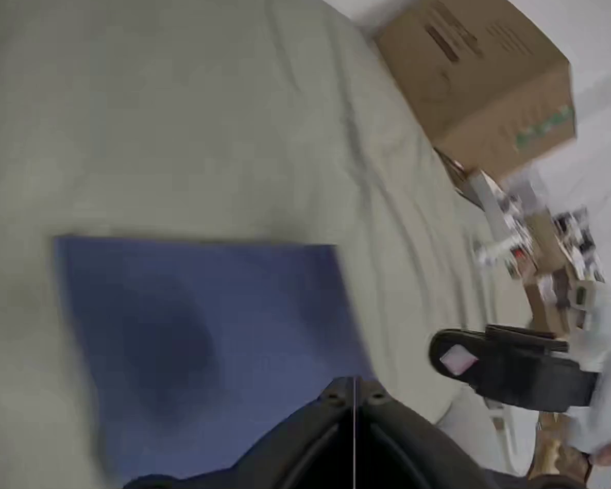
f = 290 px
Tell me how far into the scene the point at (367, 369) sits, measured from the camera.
268 mm
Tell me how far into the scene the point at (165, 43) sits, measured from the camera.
282 mm
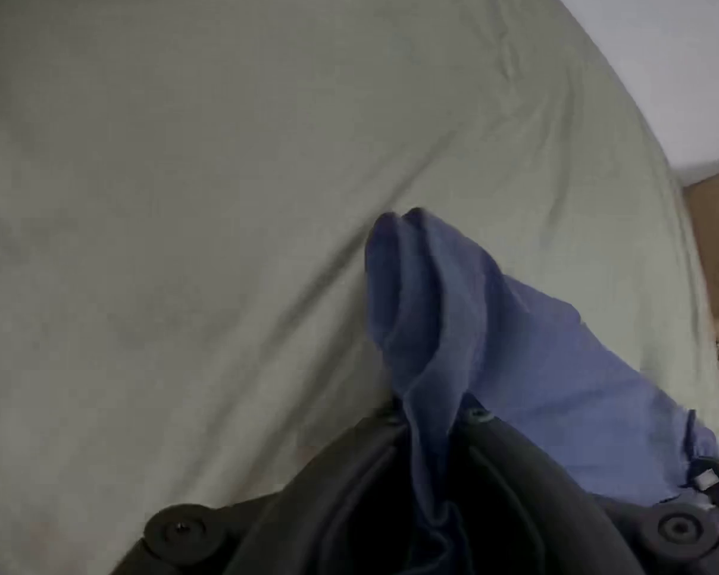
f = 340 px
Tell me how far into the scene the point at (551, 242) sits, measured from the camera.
213 mm
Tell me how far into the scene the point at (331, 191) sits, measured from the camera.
138 mm
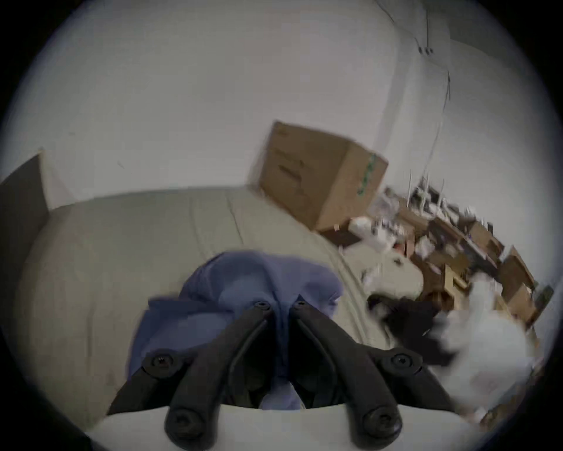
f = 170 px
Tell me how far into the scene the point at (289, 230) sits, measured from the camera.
785 mm
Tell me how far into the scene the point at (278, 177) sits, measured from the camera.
1027 mm
